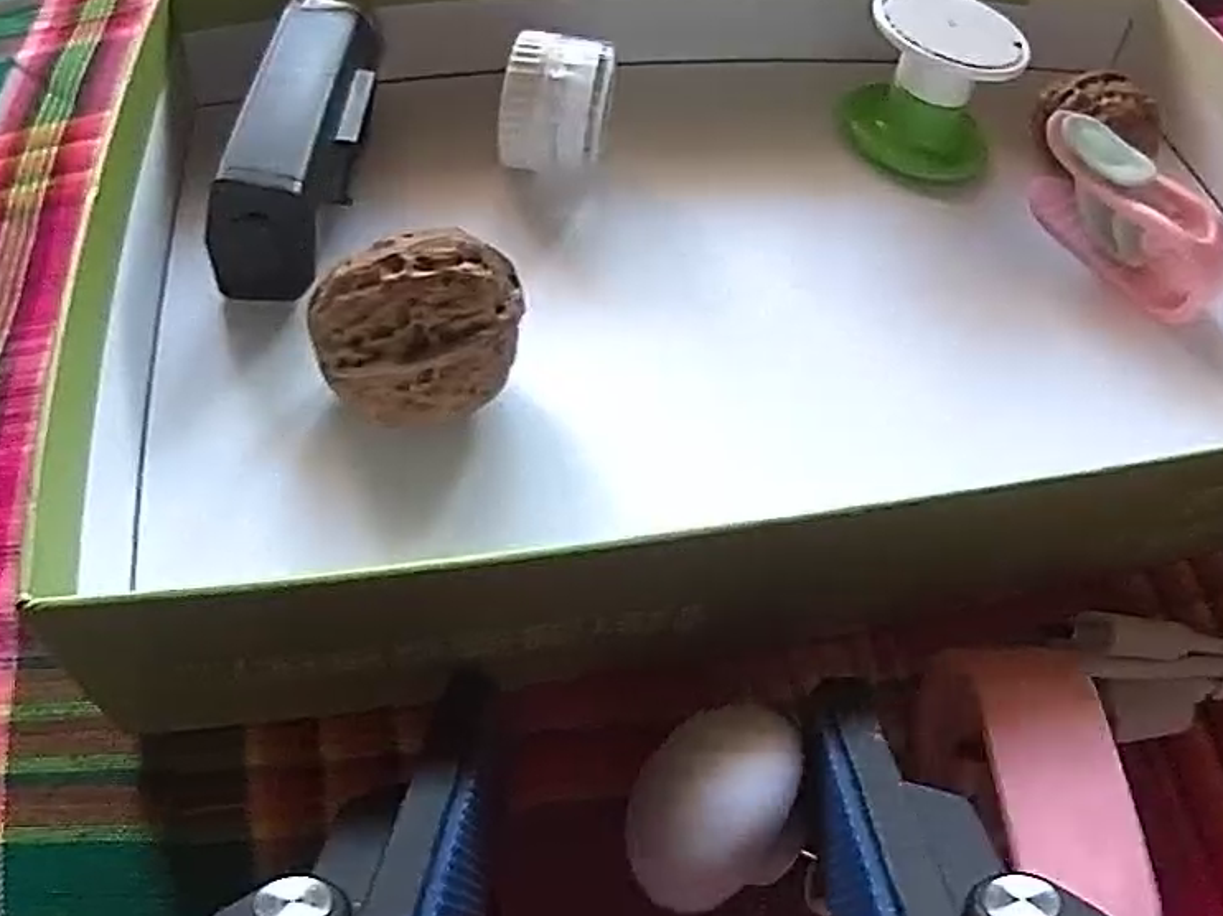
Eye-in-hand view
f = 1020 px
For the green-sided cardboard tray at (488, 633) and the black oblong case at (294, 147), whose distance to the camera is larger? black oblong case
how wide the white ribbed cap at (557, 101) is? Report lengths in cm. 2.0
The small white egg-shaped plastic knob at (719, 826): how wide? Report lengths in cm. 2.0
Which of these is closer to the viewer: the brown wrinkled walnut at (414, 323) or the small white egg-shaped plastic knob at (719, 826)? small white egg-shaped plastic knob
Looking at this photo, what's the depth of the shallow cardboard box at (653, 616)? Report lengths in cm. 12.0
